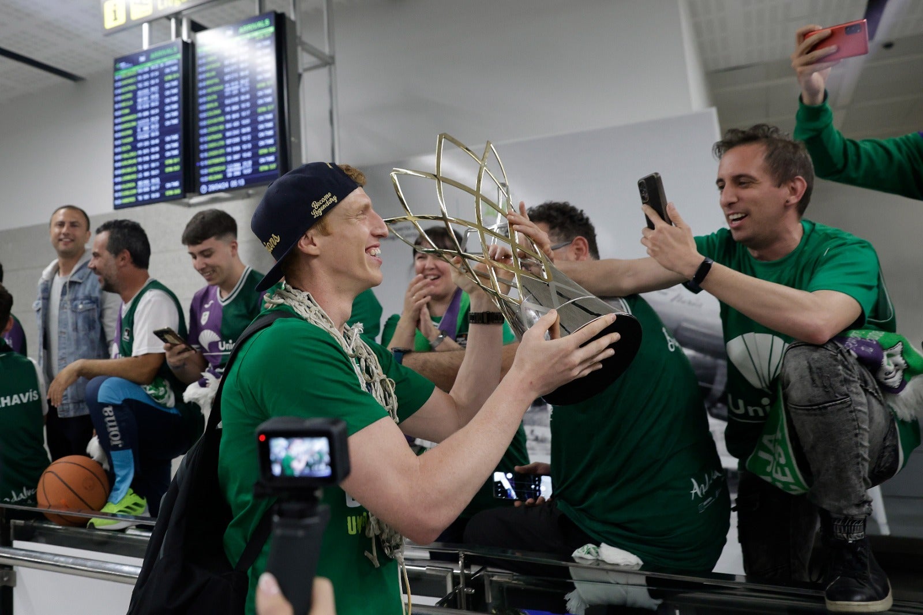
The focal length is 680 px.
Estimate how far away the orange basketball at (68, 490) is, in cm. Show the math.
Endpoints: (36, 490), (109, 490)
True size: about 30.6 cm
Size in pixels = 109 - 36 = 73 px
Distance = focal length * true size / size in pixels = 680 * 30.6 / 73 = 285.0 cm
